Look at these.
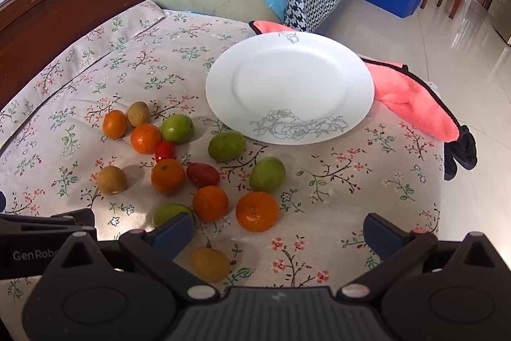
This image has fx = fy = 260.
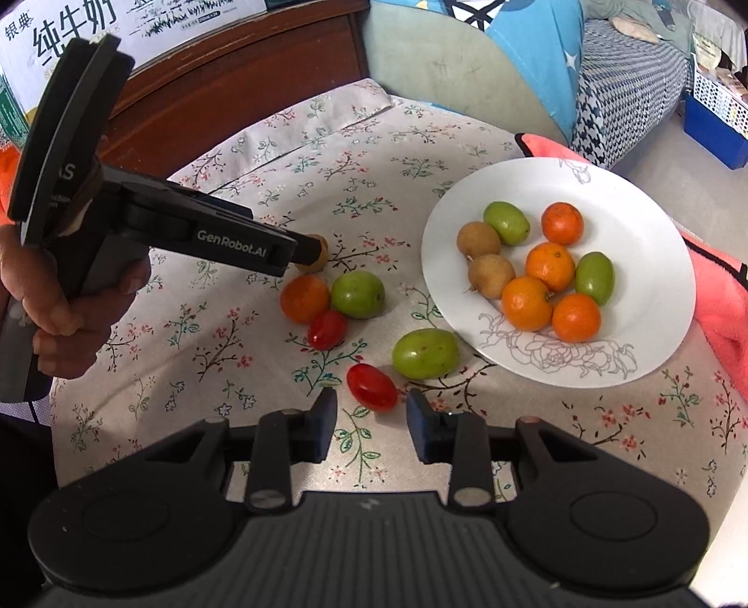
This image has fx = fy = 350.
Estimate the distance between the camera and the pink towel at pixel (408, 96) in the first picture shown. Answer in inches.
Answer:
About 11.7 in
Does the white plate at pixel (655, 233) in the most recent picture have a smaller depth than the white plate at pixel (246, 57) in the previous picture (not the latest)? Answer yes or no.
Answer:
Yes
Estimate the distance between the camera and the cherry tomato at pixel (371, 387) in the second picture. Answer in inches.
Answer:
About 6.9 in
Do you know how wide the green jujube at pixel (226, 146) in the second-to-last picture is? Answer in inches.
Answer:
About 1.4 in
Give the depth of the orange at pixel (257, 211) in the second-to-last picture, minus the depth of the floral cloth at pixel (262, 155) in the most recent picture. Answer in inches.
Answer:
-7.2 in
